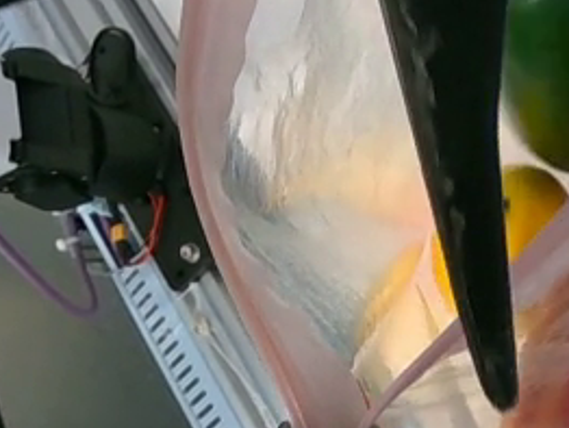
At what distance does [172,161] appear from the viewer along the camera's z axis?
0.628 meters

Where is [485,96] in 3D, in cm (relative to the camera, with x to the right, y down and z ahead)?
(2.5, -1.4, 10.5)

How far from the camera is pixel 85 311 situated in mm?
690

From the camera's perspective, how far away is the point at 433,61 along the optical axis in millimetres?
101

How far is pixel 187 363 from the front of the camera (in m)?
0.617

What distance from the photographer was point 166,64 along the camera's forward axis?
2.120 feet

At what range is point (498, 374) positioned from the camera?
0.133 m

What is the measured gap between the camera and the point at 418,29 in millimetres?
98

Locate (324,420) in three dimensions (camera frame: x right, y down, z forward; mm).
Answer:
(7, 34, 137)

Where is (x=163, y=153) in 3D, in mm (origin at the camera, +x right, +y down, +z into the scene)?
(-85, -42, 628)

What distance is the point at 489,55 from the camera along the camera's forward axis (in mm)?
103

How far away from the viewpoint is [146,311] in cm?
64.6
